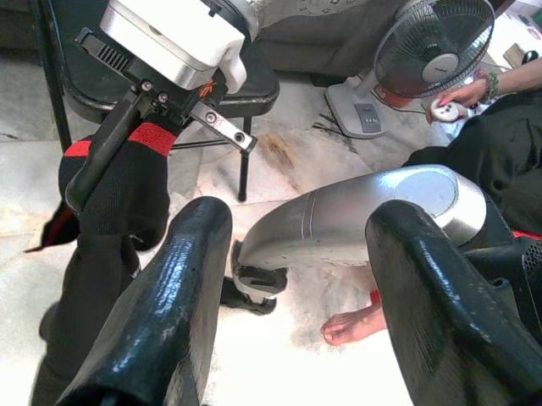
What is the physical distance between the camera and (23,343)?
2.121 feet

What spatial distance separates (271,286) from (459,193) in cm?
30.6

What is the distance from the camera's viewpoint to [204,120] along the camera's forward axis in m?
0.21

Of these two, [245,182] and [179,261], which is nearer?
[179,261]

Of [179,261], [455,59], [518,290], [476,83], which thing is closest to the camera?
[179,261]

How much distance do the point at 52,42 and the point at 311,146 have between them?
82.6cm

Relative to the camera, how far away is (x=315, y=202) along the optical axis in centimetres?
36.3

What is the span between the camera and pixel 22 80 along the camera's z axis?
34.81 inches

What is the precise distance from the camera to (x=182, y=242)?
7.2cm

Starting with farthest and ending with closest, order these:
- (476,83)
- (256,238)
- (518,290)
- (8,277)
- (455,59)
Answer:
1. (455,59)
2. (476,83)
3. (8,277)
4. (256,238)
5. (518,290)

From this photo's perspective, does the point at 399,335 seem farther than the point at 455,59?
No

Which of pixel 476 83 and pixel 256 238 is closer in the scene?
pixel 256 238

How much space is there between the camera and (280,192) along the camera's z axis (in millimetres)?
1039

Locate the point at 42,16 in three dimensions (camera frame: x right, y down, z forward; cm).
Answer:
(-35.3, -29.5, 51.5)

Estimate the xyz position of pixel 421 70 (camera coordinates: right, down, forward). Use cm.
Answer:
(47.1, -43.0, 105.0)

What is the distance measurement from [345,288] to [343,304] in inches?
1.81

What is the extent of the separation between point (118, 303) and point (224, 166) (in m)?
0.95

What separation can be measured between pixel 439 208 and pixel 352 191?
8.3cm

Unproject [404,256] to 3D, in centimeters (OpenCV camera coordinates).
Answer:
(3.1, 1.2, 7.8)

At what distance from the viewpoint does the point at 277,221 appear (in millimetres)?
409

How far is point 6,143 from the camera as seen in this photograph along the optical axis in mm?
800

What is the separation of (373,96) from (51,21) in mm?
1174

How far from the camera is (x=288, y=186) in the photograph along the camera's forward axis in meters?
1.06
